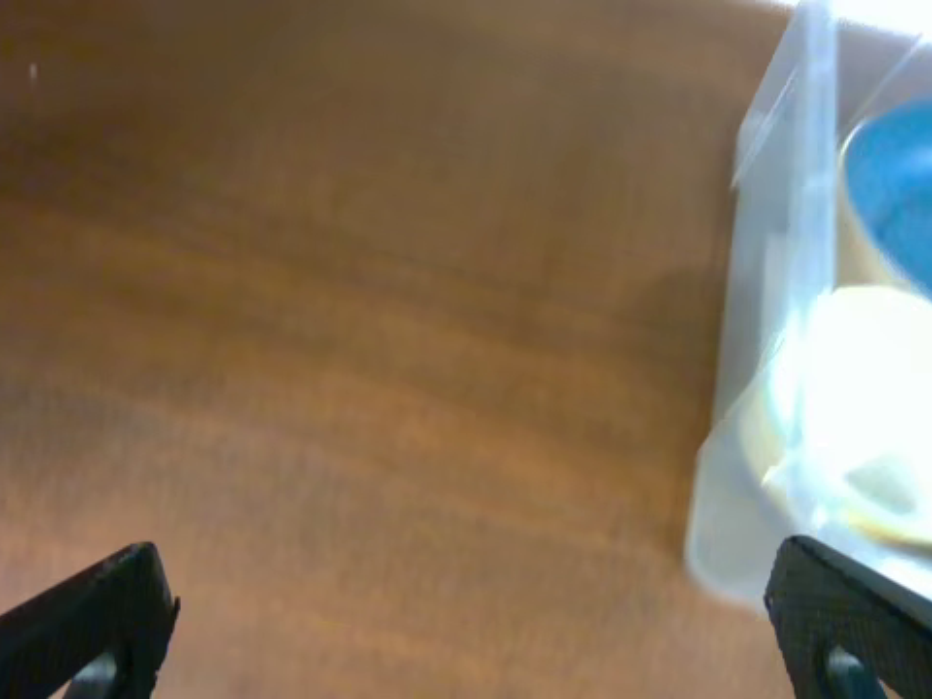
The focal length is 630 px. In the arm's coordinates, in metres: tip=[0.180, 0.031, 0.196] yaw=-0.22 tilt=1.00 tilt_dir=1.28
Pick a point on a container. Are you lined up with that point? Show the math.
Container: at (818, 84)
Going straight down, the gripper lands at: (421, 672)
Offset right in the picture: about 0.173 m
Offset up in the picture: about 0.246 m
Picture right, in the arm's axes = (cos(yaw), sin(yaw)) = (cos(-0.22), sin(-0.22)) = (0.976, -0.218)
Picture up, in the arm's axes = (-sin(yaw), cos(yaw)) = (0.218, 0.976)
Move = offset right * picture right + offset up * picture up = 0.173 * (0.976, -0.218) + 0.246 * (0.218, 0.976) = (0.222, 0.202) m
New position = tip + move = (0.180, 0.031) + (0.222, 0.202) = (0.402, 0.233) m
Distance to move = sqrt(0.222^2 + 0.202^2) = 0.300 m
Lined up (within 0.02 m)? 0.300 >= 0.02, so no
